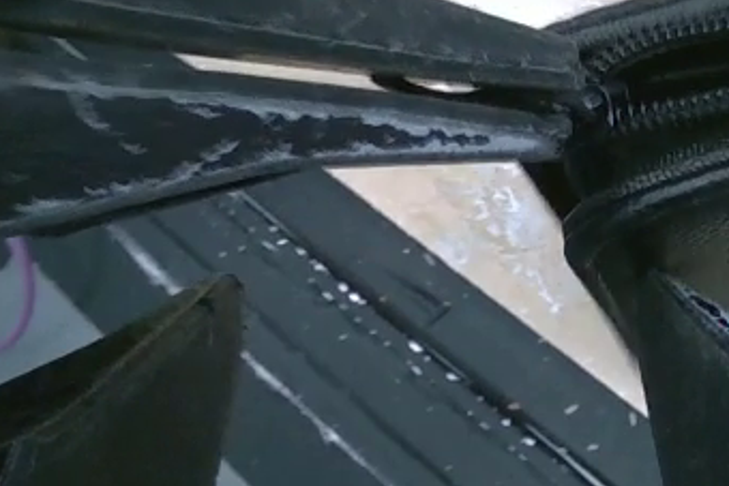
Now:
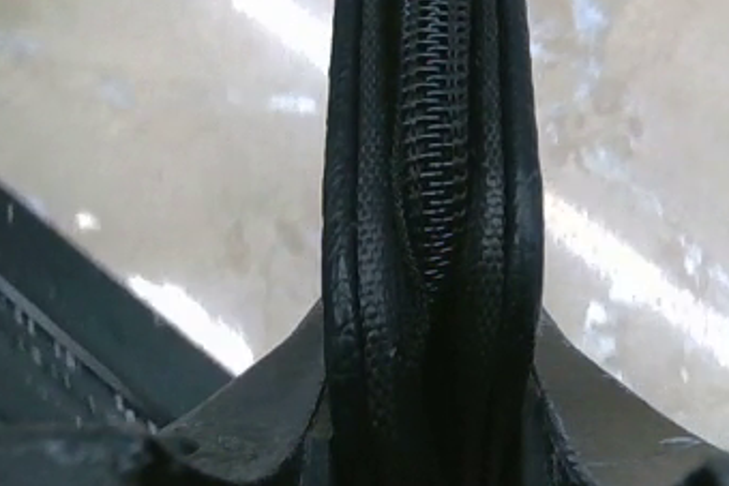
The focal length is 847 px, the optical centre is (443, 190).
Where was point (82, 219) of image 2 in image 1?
hidden
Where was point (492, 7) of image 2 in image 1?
moved
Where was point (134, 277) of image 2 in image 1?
hidden
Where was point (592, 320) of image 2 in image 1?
hidden
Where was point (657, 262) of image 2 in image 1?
out of view
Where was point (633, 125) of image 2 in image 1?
out of view
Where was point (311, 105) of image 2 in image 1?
out of view
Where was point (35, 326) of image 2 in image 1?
hidden
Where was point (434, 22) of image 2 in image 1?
moved
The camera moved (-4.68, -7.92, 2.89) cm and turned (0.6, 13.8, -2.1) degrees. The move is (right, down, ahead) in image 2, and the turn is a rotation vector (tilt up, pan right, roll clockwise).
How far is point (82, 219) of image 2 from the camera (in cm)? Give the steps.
Same point in image 1: hidden, so can't triangulate
Estimated depth ≈ 41.2 cm
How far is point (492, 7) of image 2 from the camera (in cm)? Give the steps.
Same point in image 1: it moved, so can't triangulate
Estimated depth ≈ 10.1 cm
